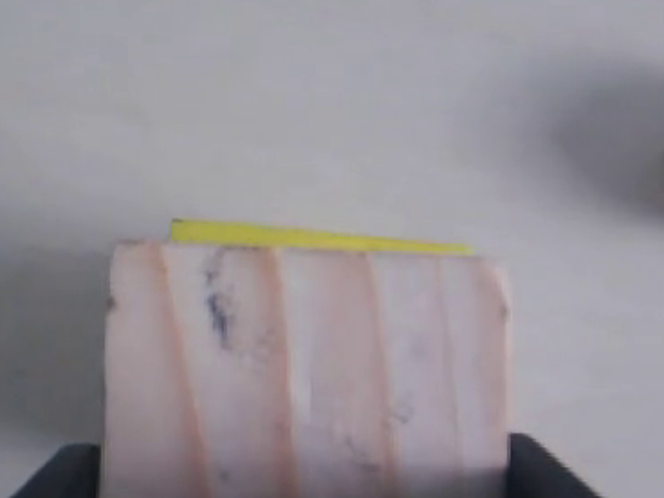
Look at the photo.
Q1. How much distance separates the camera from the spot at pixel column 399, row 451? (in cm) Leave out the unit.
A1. 10

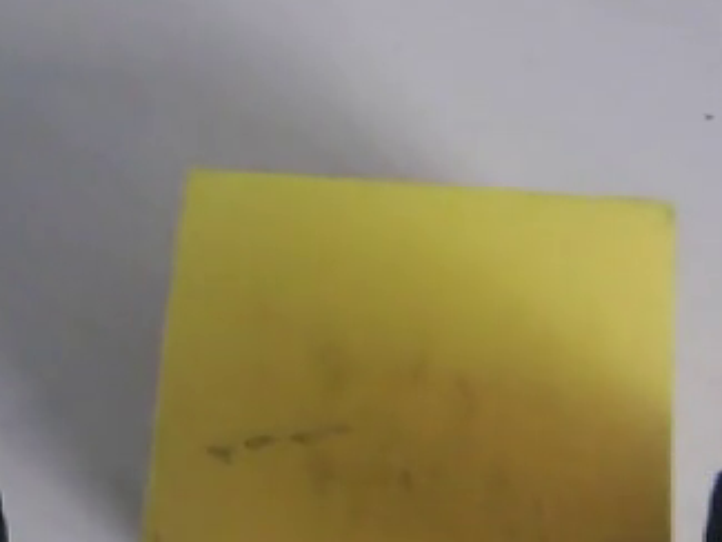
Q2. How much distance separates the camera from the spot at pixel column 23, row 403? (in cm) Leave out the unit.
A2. 19

